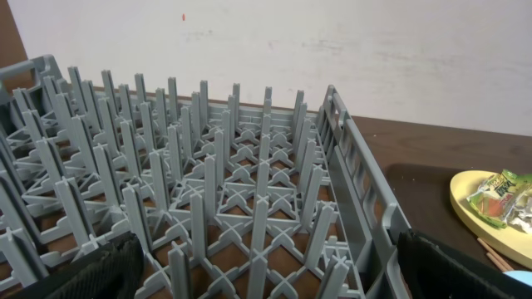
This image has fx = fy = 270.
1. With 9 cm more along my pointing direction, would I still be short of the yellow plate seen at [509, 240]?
Yes
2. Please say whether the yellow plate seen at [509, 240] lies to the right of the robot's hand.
Yes
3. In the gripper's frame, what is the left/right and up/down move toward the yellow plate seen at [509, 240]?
Right by 29.6 cm / down by 17.1 cm
